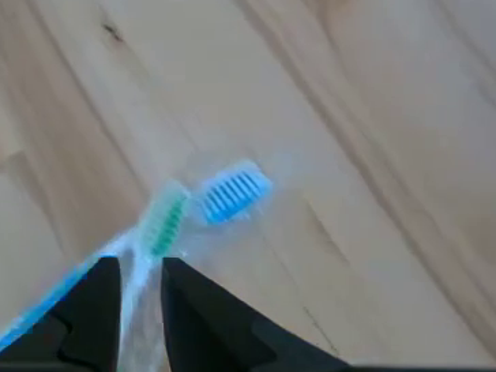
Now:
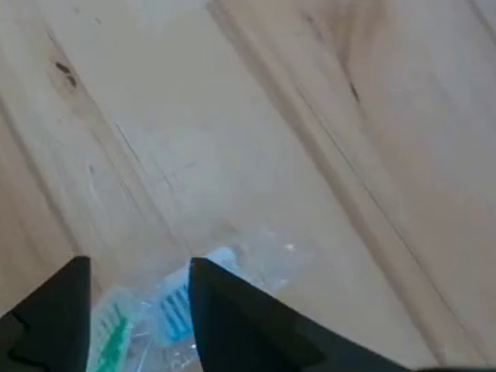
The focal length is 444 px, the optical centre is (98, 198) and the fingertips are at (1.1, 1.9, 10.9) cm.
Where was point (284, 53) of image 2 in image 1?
[278, 16]
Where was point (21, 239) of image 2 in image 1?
[82, 156]
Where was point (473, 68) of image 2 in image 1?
[425, 29]
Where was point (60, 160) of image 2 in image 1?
[110, 97]
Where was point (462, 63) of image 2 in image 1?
[417, 25]
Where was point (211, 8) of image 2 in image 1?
out of view
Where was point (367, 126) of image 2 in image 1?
[346, 71]
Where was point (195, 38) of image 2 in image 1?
[209, 6]
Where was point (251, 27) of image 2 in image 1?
out of view
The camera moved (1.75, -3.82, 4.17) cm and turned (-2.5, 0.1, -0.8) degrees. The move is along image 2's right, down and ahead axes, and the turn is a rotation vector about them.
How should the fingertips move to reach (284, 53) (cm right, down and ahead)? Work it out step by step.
Match in image 1: (278, 16)
Lens distortion: small
With the camera's turn undone = (278, 16) rotated by (2.5, -0.1, 0.8) degrees = (283, -4)
Shift in y = -4 - 53 = -57 px
Pixels from centre = -4 - 198 = -202 px
Depth = (focal length * move down - pixels from centre * move ahead) / shift = (444 * (-3.82) - (-202) * 4.17) / (-57) = (-1696.08 - (-842.34)) / (-57) = -853.74 / (-57) = 15.0 cm
Right of the camera = (x - centre x) * depth / focal length = (284 - 98) * 15.0 / 444 = 6.3 cm
Down from the camera = (y - centre y) * depth / focal length = (53 - 198) * 15.0 / 444 = -4.9 cm
Offset = (right, down, depth) - fingertips = (6.3, -4.9, 15.0) - (1.1, 1.9, 10.9) = (5.2, -6.8, 4.1) cm
Between the fingers? no
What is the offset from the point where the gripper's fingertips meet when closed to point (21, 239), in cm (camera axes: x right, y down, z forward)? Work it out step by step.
Match in image 1: (82, 156)
Lens distortion: small
With the camera's turn undone = (82, 156) rotated by (2.5, -0.1, 0.8) degrees = (82, 136)
Shift in y = 136 - 239 = -103 px
Pixels from centre = 136 - 198 = -62 px
Depth = (focal length * move down - pixels from centre * move ahead) / shift = (444 * (-3.82) - (-62) * 4.17) / (-103) = (-1696.08 - (-258.54)) / (-103) = -1437.54 / (-103) = 14.0 cm
Right of the camera = (x - centre x) * depth / focal length = (21 - 98) * 14.0 / 444 = -2.4 cm
Down from the camera = (y - centre y) * depth / focal length = (239 - 198) * 14.0 / 444 = 1.3 cm
Offset = (right, down, depth) - fingertips = (-2.4, 1.3, 14.0) - (1.1, 1.9, 10.9) = (-3.5, -0.6, 3.1) cm
Between the fingers? no
